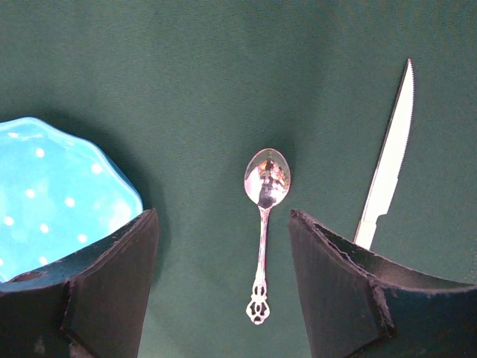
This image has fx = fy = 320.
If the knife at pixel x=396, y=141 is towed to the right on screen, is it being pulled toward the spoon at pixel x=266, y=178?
no
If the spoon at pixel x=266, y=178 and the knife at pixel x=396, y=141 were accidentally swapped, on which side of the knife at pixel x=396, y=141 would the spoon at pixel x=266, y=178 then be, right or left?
right
